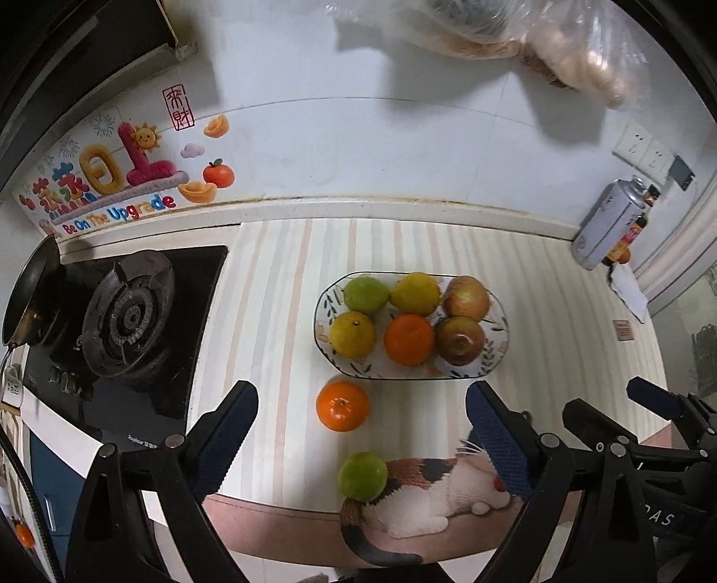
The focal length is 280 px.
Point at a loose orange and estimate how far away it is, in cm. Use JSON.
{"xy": [343, 406], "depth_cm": 29.5}
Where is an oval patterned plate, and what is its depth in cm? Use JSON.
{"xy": [498, 354], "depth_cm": 34.9}
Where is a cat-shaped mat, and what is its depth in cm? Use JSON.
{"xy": [439, 498], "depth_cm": 28.0}
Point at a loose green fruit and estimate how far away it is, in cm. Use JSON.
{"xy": [362, 476], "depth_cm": 25.6}
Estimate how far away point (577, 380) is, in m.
0.350
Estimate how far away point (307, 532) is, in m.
0.255
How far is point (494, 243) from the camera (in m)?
0.479
